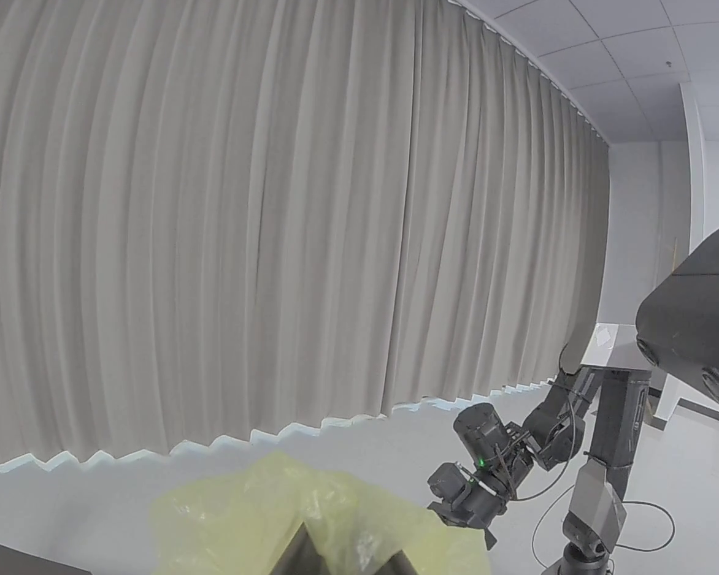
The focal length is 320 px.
How much distance separates the camera from pixel (343, 404)? No need to be exact. Use a full sentence. -> The distance from the camera to pixel (343, 404) comes out to 1.7 m.
How much distance separates the camera from pixel (330, 143)? No need to be exact. Use a full sentence. -> The distance from the camera to pixel (330, 143) comes out to 1.5 m.
How much distance separates the camera from pixel (49, 336)? No need to be exact. Use a full sentence. -> The distance from the camera to pixel (49, 336) comes out to 0.9 m.
